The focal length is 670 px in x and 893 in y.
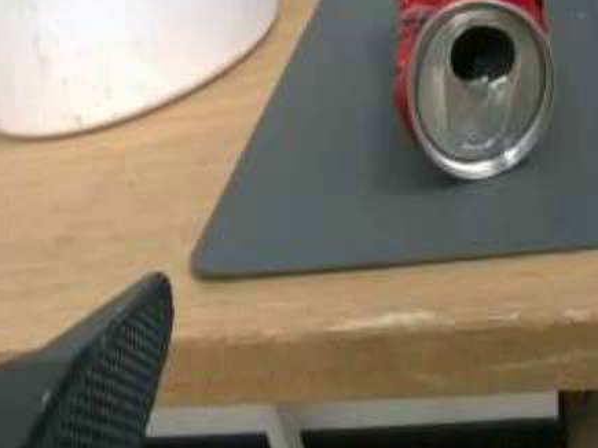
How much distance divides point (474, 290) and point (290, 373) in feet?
0.22

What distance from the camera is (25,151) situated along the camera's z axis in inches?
15.64

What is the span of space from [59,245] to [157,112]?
3.82 inches

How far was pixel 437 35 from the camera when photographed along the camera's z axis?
0.23 meters

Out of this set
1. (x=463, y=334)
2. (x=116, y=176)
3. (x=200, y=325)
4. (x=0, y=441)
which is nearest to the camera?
(x=0, y=441)

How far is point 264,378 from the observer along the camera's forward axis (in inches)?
9.44

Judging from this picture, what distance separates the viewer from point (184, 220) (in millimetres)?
299

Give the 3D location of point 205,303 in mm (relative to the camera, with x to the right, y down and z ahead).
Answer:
(-33, 22, 253)

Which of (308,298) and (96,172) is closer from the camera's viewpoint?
(308,298)

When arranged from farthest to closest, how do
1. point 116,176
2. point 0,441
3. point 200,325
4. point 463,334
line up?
point 116,176
point 200,325
point 463,334
point 0,441

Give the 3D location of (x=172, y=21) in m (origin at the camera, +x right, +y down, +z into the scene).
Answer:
(-0.066, -0.081, 0.368)

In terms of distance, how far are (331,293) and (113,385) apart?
0.14m

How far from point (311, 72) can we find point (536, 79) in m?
0.16

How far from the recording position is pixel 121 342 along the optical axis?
103 millimetres

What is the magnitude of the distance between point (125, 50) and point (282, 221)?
0.14 m

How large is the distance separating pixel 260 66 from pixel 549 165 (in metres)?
0.20

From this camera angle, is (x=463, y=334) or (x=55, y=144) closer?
(x=463, y=334)

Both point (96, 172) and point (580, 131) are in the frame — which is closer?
point (580, 131)

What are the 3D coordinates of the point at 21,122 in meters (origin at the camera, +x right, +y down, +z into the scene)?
(-0.154, -0.043, 0.396)

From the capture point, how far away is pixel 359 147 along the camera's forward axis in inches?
11.71

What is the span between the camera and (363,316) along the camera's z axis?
22.2 centimetres

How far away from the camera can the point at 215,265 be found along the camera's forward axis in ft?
0.86

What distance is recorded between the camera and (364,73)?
1.153 feet
